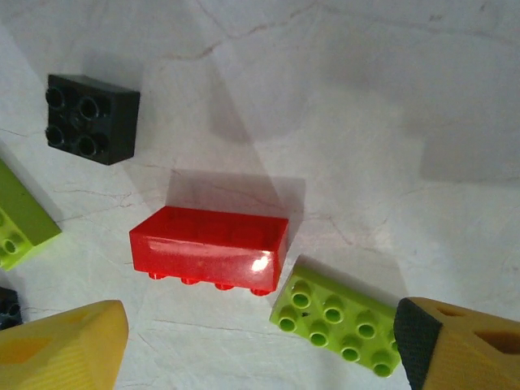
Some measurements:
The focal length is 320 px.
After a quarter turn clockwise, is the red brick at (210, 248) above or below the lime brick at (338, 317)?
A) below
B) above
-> B
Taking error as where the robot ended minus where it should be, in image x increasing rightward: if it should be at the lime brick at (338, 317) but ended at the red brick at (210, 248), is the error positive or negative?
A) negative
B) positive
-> A
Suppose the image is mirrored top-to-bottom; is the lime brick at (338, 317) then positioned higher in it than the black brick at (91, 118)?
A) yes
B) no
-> A
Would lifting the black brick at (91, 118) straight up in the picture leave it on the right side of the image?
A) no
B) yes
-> A
